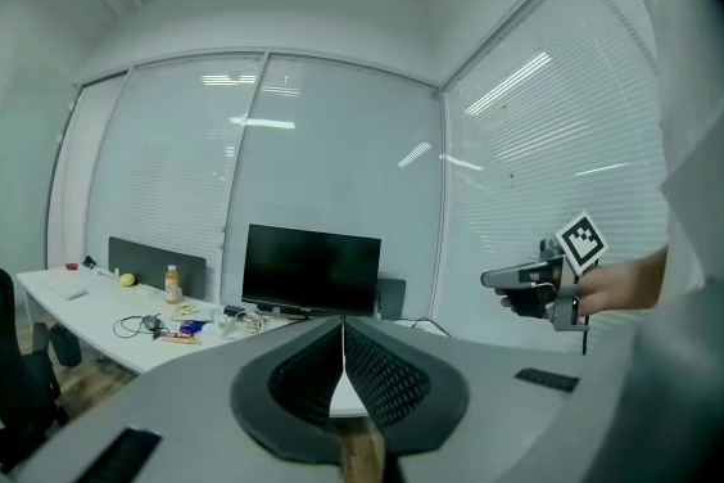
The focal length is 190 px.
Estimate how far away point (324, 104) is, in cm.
108.4
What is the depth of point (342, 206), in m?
1.06
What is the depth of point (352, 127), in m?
1.10
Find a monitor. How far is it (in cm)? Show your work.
Location: (299, 269)
Edge pixels: (246, 263), (376, 278)
Apparent span = sqrt((376 - 246)^2 + (278 - 263)^2) = 131 px
Real span ≈ 60.1 cm
Depth = focal length * real span / apparent span = 190 * 60.1 / 131 = 87.2 cm
